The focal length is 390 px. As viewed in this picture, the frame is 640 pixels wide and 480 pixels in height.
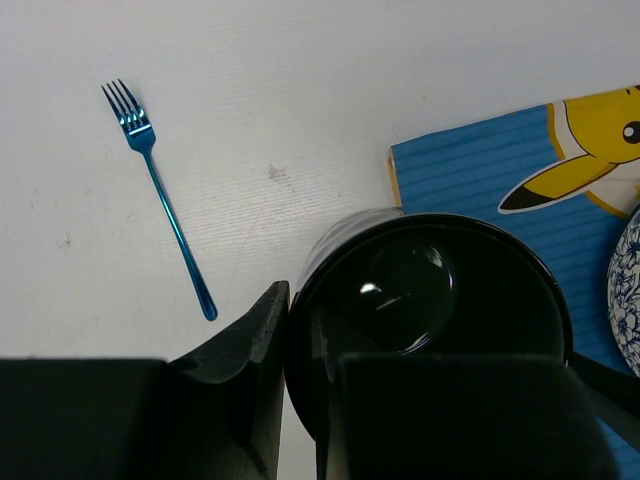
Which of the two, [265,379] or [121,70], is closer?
[265,379]

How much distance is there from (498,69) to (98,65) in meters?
0.338

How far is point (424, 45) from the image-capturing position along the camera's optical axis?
0.324 meters

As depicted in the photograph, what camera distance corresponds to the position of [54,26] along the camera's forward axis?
32.7cm

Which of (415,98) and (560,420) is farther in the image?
(415,98)

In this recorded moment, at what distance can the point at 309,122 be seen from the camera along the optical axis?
329 mm

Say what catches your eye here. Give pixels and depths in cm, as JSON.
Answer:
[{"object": "blue mat", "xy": [500, 160], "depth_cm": 32.6}, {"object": "blue fork", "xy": [165, 205], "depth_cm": 33.3}]

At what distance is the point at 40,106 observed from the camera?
331 mm

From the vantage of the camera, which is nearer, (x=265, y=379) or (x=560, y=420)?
(x=560, y=420)

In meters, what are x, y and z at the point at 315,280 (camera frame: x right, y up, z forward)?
(0.000, -0.010, 0.117)

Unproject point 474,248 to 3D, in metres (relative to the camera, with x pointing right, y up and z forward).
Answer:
(0.063, -0.001, 0.155)

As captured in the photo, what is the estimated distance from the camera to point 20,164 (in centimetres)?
33.3

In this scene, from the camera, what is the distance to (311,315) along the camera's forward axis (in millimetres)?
110

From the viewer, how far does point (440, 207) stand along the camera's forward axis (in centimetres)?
32.8

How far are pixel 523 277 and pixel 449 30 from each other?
0.274 metres

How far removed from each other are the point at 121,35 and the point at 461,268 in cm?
33.4

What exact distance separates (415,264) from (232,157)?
20.6 centimetres

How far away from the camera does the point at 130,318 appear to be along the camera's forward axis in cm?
34.0
